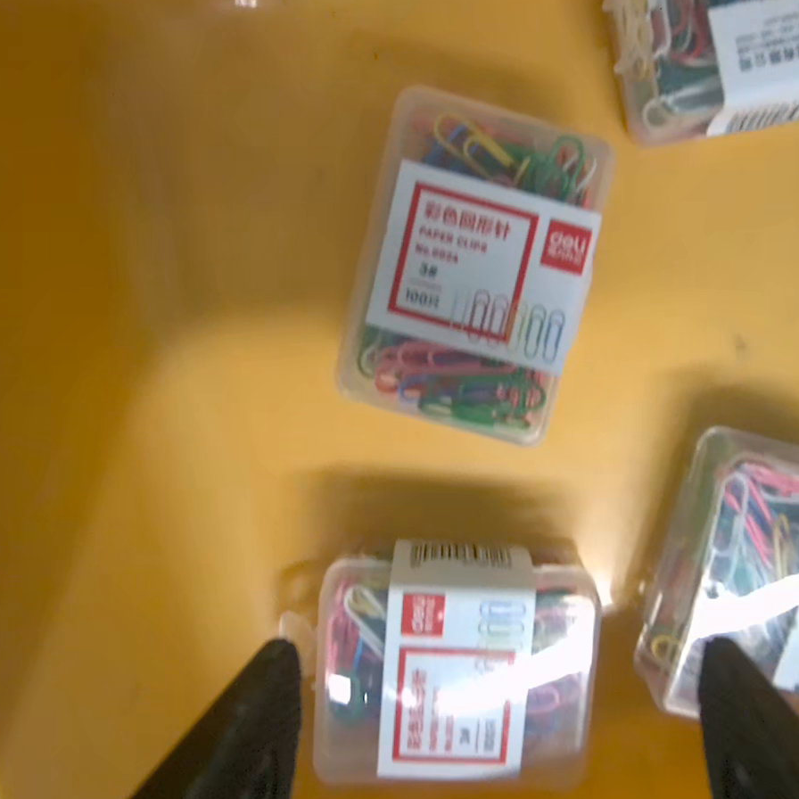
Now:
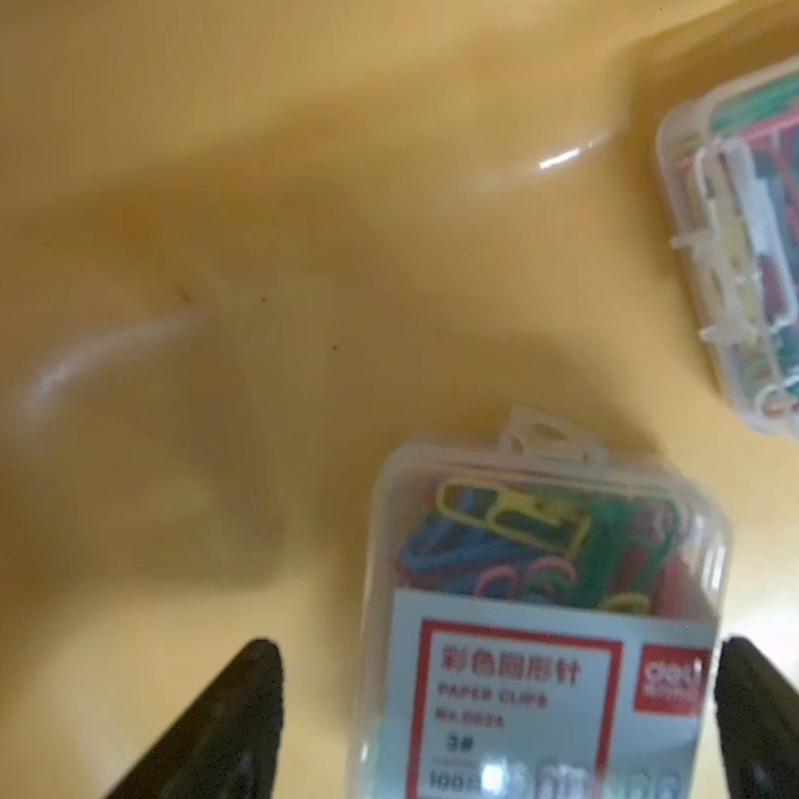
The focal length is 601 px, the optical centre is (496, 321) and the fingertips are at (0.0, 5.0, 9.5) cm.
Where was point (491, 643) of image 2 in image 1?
[456, 204]
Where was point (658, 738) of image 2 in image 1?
[553, 286]
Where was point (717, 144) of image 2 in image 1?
out of view
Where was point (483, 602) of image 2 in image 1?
[455, 176]
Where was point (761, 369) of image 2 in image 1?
[647, 92]
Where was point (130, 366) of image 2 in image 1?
[241, 32]
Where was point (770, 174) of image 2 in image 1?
out of view
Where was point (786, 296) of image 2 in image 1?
[665, 34]
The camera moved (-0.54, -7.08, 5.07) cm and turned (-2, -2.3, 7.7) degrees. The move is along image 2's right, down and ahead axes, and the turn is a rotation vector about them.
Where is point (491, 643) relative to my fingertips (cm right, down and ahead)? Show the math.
Match in image 1: (456, 204)
Lens distortion: small
Corrected for the turn = (456, 204) rotated by (2, 2.3, -7.7) degrees = (463, 187)
Parallax in y = 187 - 643 = -456 px
Pixels from centre = 187 - 321 = -134 px
Depth = (focal length * move down - pixels from centre * move ahead) / parallax = (601 * (-7.08) - (-134) * 5.07) / (-456) = (-4255.08 - (-679.38)) / (-456) = -3575.7 / (-456) = 7.8 cm
Right of the camera: about -0.1 cm
Down from the camera: about 3.9 cm
From the fingertips = (right, down, depth) - fingertips = (-0.1, 3.9, 7.8) - (0.0, 5.0, 9.5) = (-0.1, -1.1, -1.7) cm
Would the fingertips close on that exact spot? maybe
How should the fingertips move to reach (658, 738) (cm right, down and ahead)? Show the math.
Match in image 1: (553, 286)
Lens distortion: small
Corrected for the turn = (553, 286) rotated by (2, 2.3, -7.7) degrees = (571, 256)
Parallax in y = 256 - 738 = -482 px
Pixels from centre = 256 - 321 = -65 px
Depth = (focal length * move down - pixels from centre * move ahead) / parallax = (601 * (-7.08) - (-65) * 5.07) / (-482) = (-4255.08 - (-329.55)) / (-482) = -3925.53 / (-482) = 8.1 cm
Right of the camera: about 2.2 cm
Down from the camera: about 5.3 cm
From the fingertips = (right, down, depth) - fingertips = (2.2, 5.3, 8.1) - (0.0, 5.0, 9.5) = (2.2, 0.3, -1.4) cm
Would the fingertips close on that exact spot? maybe
